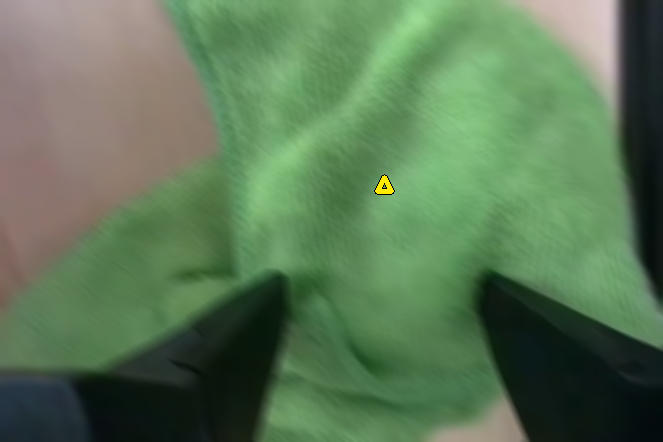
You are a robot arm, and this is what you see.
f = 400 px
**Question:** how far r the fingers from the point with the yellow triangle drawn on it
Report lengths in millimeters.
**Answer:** 32 millimeters

